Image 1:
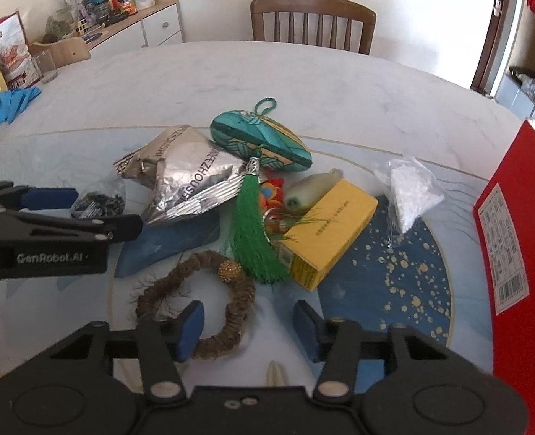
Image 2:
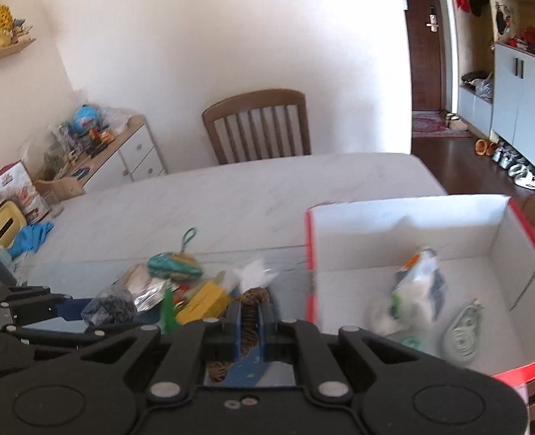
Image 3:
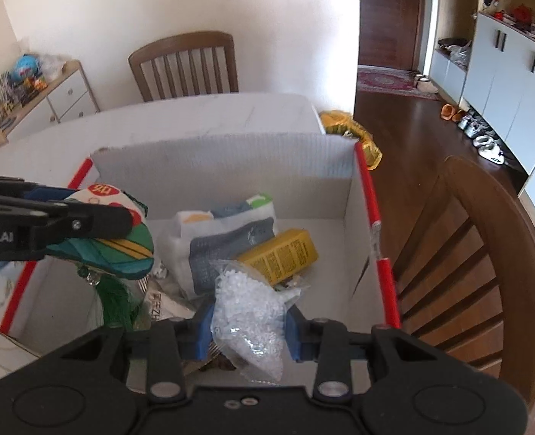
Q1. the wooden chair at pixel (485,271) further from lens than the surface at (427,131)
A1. Nope

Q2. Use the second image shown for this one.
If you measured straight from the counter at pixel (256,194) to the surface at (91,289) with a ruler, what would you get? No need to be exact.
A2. Approx. 38 centimetres

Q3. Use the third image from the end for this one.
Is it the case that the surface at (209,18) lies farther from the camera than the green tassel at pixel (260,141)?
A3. Yep

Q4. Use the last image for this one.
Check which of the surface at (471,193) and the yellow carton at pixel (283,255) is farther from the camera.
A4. The surface at (471,193)

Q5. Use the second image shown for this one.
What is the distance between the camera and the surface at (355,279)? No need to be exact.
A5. Approx. 36 centimetres

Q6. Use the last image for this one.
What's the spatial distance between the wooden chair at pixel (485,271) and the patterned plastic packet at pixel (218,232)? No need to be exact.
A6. Approx. 130 centimetres

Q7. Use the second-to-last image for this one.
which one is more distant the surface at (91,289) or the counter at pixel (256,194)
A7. The counter at pixel (256,194)

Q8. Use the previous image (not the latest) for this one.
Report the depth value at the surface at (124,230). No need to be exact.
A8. Approx. 58 centimetres

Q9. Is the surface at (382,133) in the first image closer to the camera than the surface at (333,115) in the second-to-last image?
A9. Yep

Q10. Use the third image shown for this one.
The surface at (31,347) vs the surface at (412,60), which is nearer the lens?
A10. The surface at (31,347)

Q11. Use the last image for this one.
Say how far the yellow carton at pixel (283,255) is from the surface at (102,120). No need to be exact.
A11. Approx. 58 centimetres

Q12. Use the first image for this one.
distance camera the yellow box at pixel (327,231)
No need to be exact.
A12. Approx. 17 centimetres

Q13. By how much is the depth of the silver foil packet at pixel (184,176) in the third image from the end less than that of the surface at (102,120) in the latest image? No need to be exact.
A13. 38 centimetres

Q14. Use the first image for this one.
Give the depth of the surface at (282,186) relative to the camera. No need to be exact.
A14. Approx. 22 centimetres

